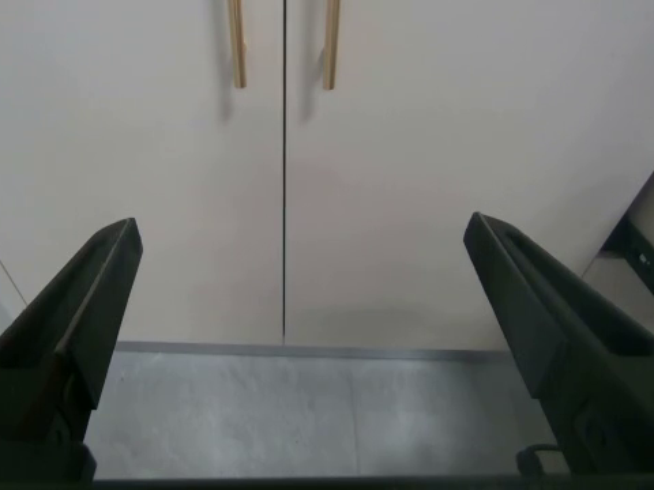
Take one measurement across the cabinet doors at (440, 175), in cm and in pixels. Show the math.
Real size ≈ 39.6 cm
Edges: (288, 175), (649, 175)
Apparent size = 649 - 288 = 361 px
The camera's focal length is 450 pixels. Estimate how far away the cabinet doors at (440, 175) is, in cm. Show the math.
Depth = focal length * real size / apparent size = 450 * 39.6 / 361 = 49.4 cm
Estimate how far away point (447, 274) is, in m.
0.609
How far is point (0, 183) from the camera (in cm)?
51.1
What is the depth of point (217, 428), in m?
0.776
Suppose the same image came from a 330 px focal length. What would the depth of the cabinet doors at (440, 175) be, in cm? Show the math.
Depth = focal length * real size / apparent size = 330 * 39.6 / 361 = 36.2 cm
